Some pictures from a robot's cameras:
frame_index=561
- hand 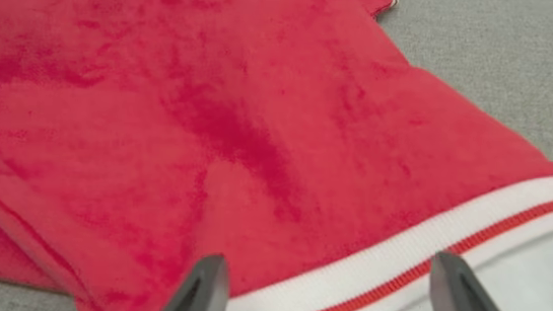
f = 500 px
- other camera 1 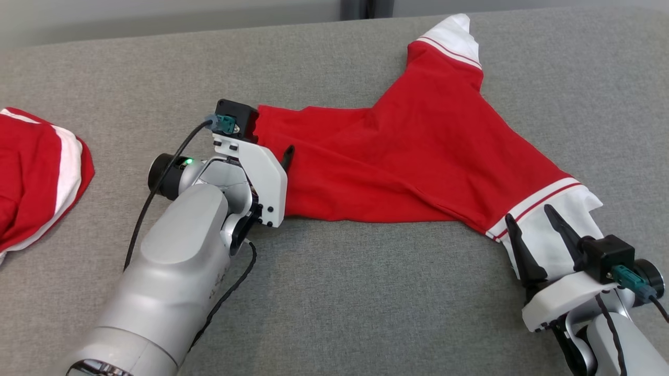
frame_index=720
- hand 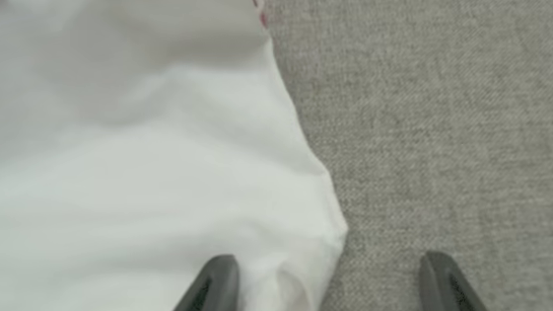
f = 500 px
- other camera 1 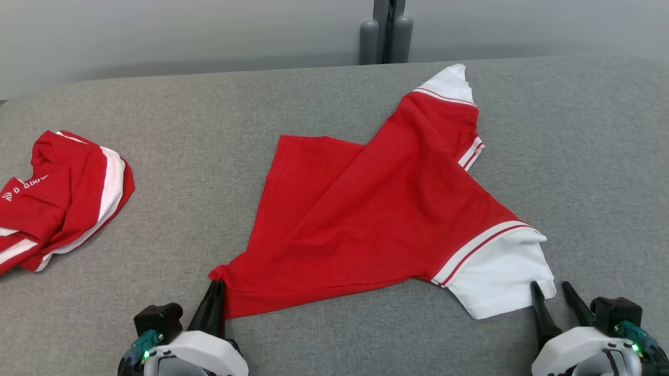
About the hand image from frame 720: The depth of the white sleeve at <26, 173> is 12 cm.
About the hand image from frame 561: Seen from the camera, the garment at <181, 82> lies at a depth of 19 cm.
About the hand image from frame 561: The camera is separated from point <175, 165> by 17 cm.
